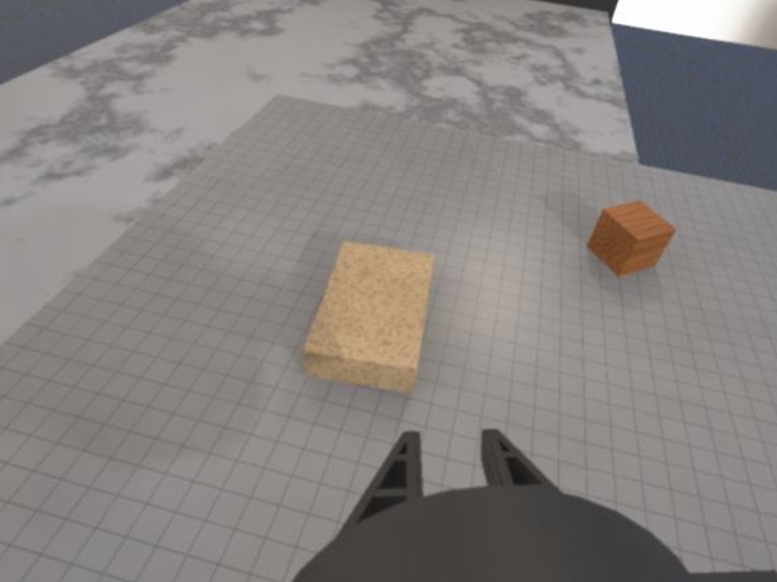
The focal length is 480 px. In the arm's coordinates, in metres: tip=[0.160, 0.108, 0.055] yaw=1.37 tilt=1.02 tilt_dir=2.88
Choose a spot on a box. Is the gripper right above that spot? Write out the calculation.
Box: at (371, 319)
Spot straight below the gripper: (425, 533)
Gap right in the picture ≈ -0.023 m
Gap up in the picture ≈ 0.083 m
Picture right, in the arm's axes = (cos(yaw), sin(yaw)) = (cos(1.37), sin(1.37)) = (0.199, 0.980)
Picture up, in the arm's axes = (-sin(yaw), cos(yaw)) = (-0.980, 0.199)
Move = gap right × picture right + gap up × picture up = -0.023 × (0.199, 0.980) + 0.083 × (-0.980, 0.199) = (-0.086, -0.006) m
Target = tip + move = (0.160, 0.108) + (-0.086, -0.006) = (0.074, 0.102) m
Length of the move = √((-0.086)² + (-0.006)²) = 0.086 m
Lined up (within 0.02 m)? 0.086 ≥ 0.02, so no
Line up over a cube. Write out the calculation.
Cube: at (629, 237)
Spot straight below the gripper: (425, 533)
Gap right in the picture ≈ 0.118 m
Gap up in the picture ≈ 0.146 m
Picture right, in the arm's axes = (cos(yaw), sin(yaw)) = (cos(1.37), sin(1.37)) = (0.199, 0.980)
Picture up, in the arm's axes = (-sin(yaw), cos(yaw)) = (-0.980, 0.199)
Move = gap right × picture right + gap up × picture up = 0.118 × (0.199, 0.980) + 0.146 × (-0.980, 0.199) = (-0.120, 0.145) m
Target = tip + move = (0.160, 0.108) + (-0.120, 0.145) = (0.040, 0.253) m
Length of the move = √((-0.120)² + 0.145²) = 0.188 m
Lined up to begin with (within 0.02 m)? 0.188 ≥ 0.02, so no
